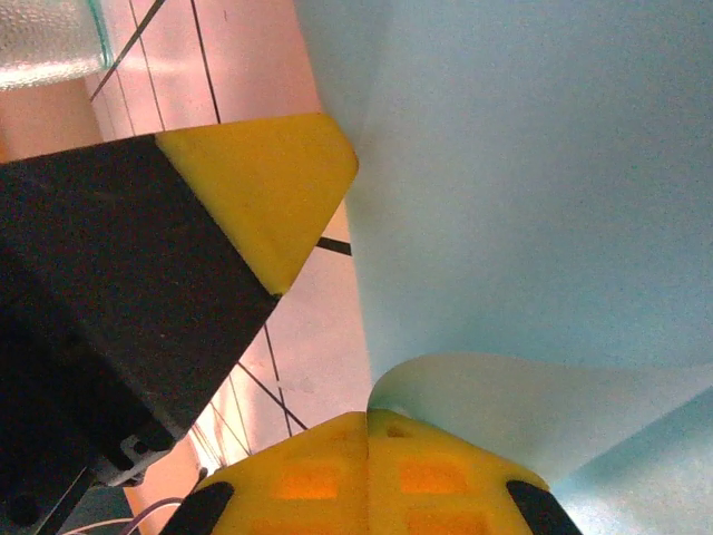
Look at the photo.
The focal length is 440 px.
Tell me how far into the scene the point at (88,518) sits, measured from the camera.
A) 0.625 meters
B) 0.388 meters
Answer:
A
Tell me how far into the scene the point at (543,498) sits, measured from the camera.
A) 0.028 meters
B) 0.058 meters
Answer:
B
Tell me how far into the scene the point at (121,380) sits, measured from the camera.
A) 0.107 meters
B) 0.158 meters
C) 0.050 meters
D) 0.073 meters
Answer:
D
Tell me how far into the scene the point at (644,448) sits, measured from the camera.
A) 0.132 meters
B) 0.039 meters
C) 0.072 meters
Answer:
C
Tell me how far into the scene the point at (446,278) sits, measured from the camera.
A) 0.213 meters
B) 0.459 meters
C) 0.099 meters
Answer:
C
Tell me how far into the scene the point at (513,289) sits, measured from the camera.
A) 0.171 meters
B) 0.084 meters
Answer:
B
